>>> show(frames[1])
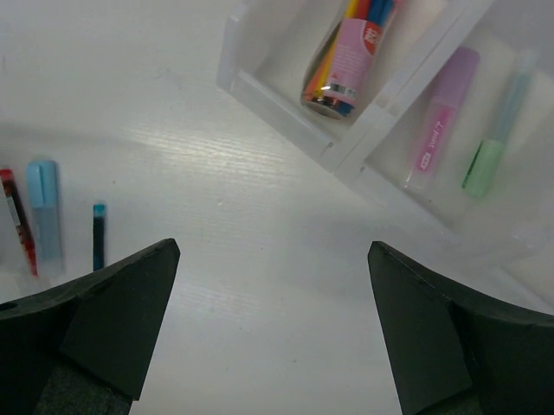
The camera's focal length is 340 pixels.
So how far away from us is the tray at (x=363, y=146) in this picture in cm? 23.3 cm.
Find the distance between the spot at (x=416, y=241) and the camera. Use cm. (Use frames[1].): 29.7 cm.
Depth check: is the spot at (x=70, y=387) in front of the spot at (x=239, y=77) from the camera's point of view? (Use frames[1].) Yes.
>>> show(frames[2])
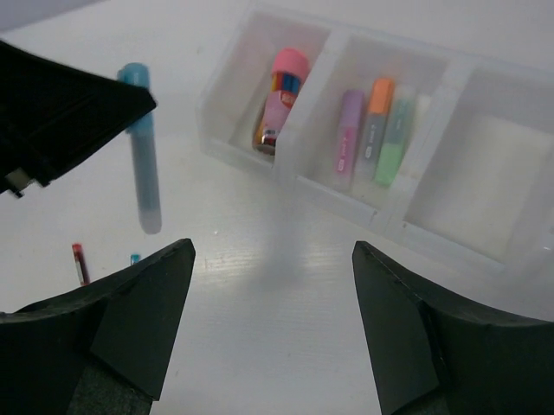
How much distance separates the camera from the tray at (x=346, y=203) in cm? 34.5 cm.
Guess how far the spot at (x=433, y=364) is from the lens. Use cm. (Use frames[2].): 6.9 cm.
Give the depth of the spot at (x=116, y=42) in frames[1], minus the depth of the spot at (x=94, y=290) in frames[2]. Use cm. 22.3 cm.
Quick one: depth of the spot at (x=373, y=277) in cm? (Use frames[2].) 11.6 cm.
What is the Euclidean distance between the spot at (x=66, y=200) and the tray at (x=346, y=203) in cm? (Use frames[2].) 43.0 cm.
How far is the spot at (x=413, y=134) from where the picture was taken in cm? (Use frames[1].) 28.0 cm.
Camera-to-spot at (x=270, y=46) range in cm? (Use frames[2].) 42.6 cm.
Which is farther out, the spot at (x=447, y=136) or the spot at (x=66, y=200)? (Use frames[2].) The spot at (x=66, y=200).
